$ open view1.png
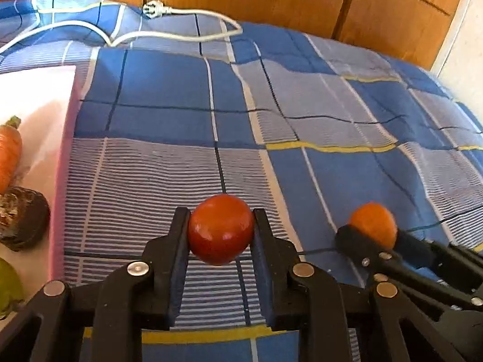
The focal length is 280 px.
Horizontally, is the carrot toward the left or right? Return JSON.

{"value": "left"}

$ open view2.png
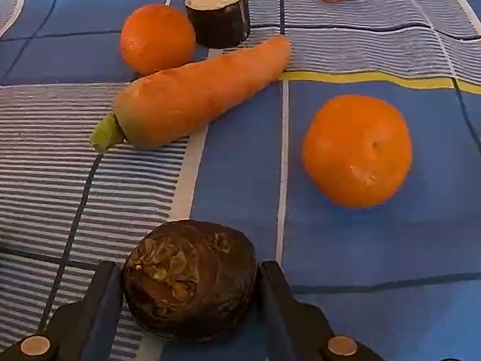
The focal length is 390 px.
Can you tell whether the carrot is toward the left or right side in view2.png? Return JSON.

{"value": "left"}

